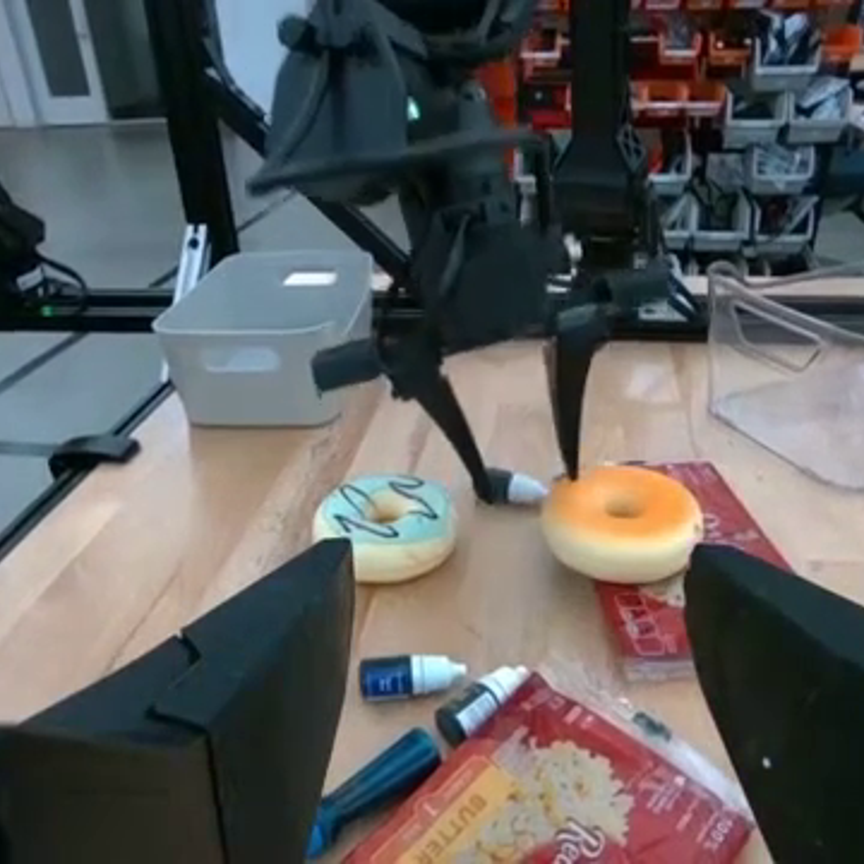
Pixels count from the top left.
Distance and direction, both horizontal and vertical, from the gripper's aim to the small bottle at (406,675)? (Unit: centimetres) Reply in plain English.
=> Move 2.6 centimetres left and 17.1 centimetres down.
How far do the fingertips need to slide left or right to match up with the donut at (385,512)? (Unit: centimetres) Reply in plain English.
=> 4.2 centimetres left to line up with the donut at (385,512).
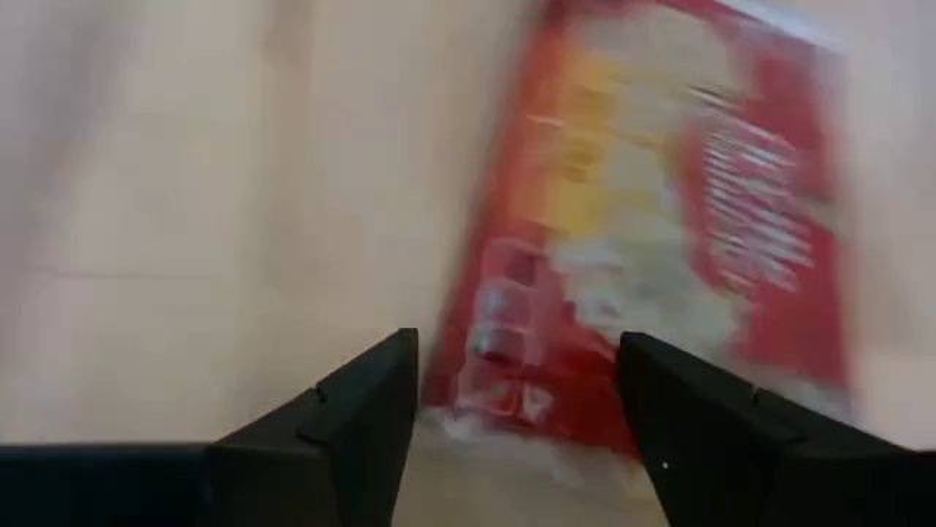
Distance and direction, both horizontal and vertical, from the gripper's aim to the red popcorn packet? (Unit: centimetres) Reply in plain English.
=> Move 3.6 centimetres right and 2.2 centimetres up.
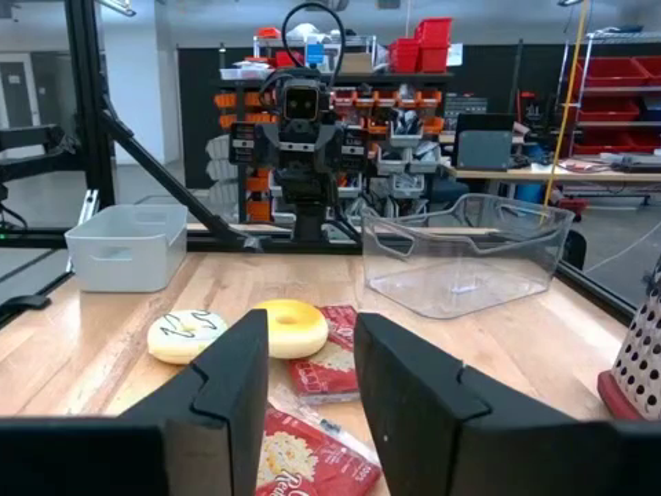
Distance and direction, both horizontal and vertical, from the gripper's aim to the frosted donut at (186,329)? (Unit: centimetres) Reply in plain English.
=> Move 9.3 centimetres left and 18.0 centimetres down.
